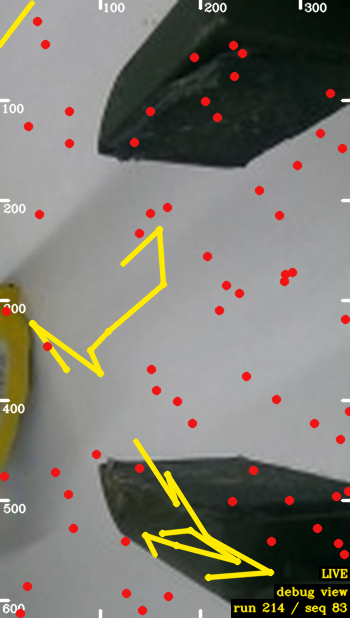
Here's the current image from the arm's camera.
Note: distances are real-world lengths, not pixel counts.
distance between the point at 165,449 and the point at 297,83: 17 centimeters.
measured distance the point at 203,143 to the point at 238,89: 2 centimeters.
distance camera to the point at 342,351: 20 centimeters.
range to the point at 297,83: 9 centimeters.
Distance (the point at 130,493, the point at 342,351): 12 centimeters.
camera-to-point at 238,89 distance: 9 centimeters.
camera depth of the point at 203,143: 10 centimeters.
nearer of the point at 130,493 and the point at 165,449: The point at 130,493.
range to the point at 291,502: 7 centimeters.
